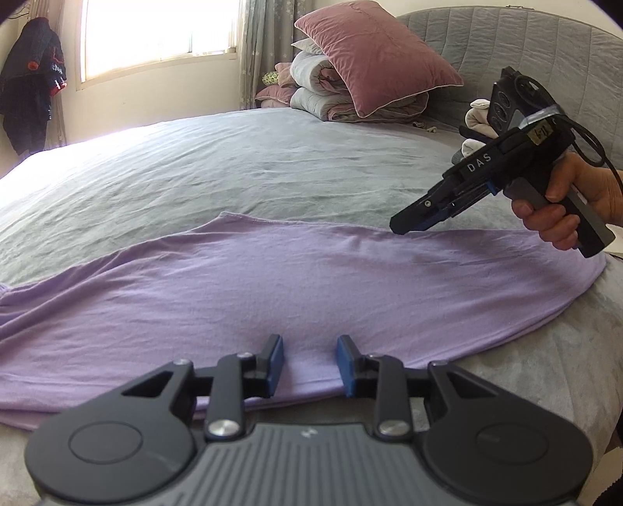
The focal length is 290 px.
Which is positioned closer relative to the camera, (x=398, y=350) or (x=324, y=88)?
(x=398, y=350)

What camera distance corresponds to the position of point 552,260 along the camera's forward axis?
0.801ft

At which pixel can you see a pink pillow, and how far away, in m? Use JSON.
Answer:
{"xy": [370, 51], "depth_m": 0.769}

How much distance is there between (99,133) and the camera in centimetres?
178.1

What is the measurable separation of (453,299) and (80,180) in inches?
27.41

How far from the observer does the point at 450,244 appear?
0.261 metres

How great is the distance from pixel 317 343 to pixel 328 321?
0.018m

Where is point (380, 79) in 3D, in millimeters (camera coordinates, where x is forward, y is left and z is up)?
(791, -236, 649)

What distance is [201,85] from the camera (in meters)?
1.975

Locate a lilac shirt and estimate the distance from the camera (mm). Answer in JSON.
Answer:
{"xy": [312, 280], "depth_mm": 206}

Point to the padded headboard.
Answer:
[545,51]

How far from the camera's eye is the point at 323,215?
30.8cm

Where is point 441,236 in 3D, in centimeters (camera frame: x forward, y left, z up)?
(27.1, -13.3, 3.8)

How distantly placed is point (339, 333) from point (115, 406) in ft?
0.419

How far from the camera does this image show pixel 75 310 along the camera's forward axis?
6.42 inches

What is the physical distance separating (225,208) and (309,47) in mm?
1239

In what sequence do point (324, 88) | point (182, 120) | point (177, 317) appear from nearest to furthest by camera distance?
point (177, 317)
point (324, 88)
point (182, 120)

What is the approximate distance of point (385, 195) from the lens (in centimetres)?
36.4

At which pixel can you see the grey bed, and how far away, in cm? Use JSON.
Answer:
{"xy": [234, 164], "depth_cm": 47.0}

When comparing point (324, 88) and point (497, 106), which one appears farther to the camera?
point (324, 88)

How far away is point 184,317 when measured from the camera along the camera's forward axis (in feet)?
0.563
